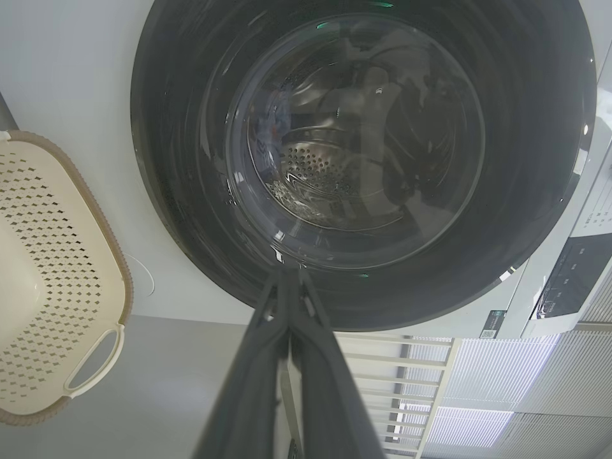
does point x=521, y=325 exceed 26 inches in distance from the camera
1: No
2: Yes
1
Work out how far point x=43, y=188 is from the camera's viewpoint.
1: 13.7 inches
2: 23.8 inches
1
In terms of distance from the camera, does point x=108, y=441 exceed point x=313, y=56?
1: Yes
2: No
1
